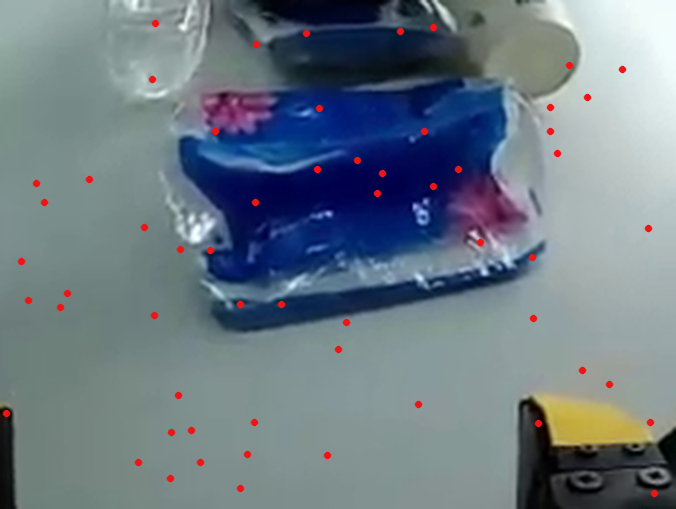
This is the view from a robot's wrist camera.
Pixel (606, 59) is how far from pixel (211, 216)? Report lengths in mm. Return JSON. {"answer_mm": 264}
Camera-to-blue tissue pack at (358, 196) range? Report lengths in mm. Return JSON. {"answer_mm": 196}
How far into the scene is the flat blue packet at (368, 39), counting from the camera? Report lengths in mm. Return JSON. {"answer_mm": 250}
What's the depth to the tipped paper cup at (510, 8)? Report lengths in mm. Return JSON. {"answer_mm": 229}
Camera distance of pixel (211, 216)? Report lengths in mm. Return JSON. {"answer_mm": 185}
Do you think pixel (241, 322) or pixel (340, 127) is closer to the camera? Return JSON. {"answer": "pixel (241, 322)"}
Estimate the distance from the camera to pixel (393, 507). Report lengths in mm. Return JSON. {"answer_mm": 151}
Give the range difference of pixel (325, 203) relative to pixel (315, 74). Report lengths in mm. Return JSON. {"answer_mm": -69}
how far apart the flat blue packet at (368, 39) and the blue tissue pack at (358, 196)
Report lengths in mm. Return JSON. {"answer_mm": 101}
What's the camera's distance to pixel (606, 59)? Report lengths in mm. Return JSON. {"answer_mm": 292}
